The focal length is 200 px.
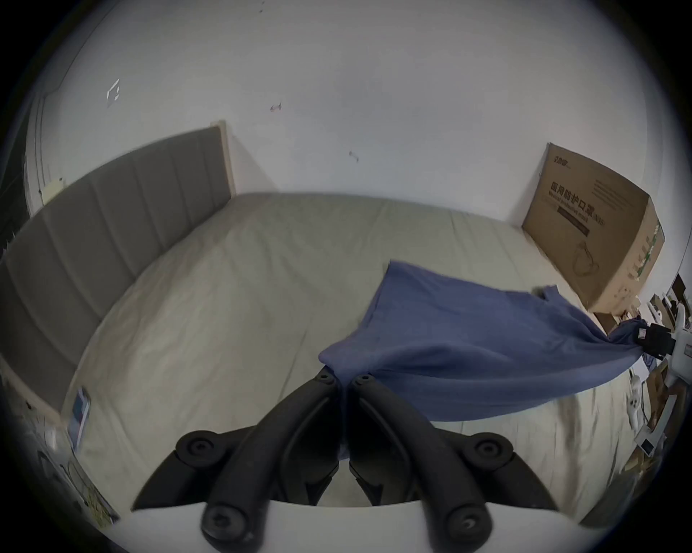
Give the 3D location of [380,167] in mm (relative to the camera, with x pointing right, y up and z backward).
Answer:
(144, 464, -778)

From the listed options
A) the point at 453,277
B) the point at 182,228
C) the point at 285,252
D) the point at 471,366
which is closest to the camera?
the point at 471,366

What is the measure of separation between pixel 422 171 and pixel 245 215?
28.96 inches

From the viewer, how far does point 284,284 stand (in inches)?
16.03

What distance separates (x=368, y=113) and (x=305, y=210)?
469 millimetres

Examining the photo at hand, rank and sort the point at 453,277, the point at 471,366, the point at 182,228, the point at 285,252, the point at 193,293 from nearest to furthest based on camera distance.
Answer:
the point at 471,366, the point at 193,293, the point at 453,277, the point at 285,252, the point at 182,228

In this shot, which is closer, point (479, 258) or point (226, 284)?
point (226, 284)

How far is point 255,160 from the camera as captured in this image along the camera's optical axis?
0.791m

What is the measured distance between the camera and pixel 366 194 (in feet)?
2.847

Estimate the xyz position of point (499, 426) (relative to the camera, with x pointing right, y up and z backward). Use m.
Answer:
(0.231, -0.224, -0.195)

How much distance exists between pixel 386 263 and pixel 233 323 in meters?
0.352

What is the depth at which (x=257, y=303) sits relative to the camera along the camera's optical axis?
0.366 m

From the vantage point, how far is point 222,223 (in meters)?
0.626

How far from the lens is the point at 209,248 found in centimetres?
50.4

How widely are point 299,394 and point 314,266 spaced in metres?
0.388

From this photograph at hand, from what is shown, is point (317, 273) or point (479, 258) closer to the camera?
point (317, 273)

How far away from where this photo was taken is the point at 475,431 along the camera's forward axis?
0.636 feet

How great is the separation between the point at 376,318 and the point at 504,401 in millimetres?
252

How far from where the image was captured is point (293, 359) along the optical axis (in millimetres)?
287

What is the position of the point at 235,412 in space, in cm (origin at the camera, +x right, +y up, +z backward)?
(-15.1, -18.4, -21.4)

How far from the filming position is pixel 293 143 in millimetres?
738

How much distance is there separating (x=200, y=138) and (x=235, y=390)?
86.6 centimetres

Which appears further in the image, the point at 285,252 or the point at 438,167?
the point at 438,167
